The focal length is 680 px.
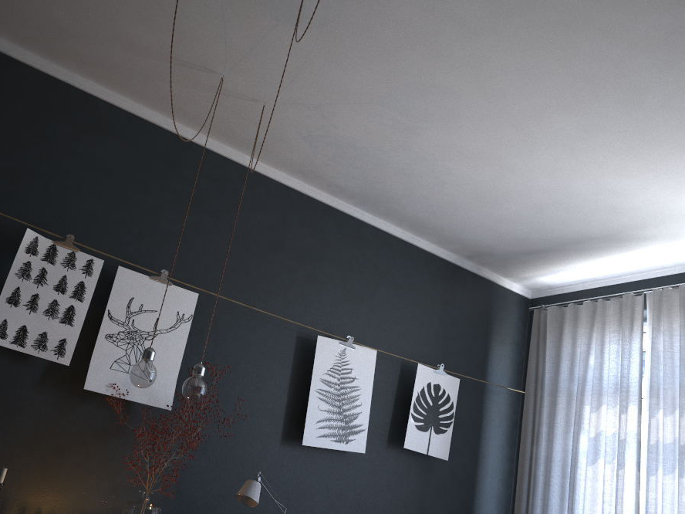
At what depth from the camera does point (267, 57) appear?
323 centimetres

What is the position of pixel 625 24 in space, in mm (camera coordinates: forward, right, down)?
(2625, 1082, -890)

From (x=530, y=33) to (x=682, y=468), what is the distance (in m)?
2.68

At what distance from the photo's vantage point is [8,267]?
3325 millimetres

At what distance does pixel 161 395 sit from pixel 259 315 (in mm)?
792

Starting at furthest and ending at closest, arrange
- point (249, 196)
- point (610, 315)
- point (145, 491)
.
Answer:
point (610, 315)
point (249, 196)
point (145, 491)

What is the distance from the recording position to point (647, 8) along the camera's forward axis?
2.53 metres

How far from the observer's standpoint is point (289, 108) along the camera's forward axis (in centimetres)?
361

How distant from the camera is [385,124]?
3589mm

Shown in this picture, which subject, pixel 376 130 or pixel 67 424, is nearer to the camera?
pixel 67 424

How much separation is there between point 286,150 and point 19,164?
1.42 metres

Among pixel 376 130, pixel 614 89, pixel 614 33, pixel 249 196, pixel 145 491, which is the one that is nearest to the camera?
pixel 614 33

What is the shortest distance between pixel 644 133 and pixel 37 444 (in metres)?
3.24

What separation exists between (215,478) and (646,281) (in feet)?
10.4

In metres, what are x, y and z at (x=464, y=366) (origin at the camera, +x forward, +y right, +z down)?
(4.99, 0.90, 0.80)

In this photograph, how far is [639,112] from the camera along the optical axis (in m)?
3.11

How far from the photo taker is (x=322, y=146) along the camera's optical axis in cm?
392

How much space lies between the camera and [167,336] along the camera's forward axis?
3.62m

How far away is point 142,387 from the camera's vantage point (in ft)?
9.48

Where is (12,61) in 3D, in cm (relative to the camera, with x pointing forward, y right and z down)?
(352, -167, -99)

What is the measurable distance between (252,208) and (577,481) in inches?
109

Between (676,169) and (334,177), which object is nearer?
(676,169)
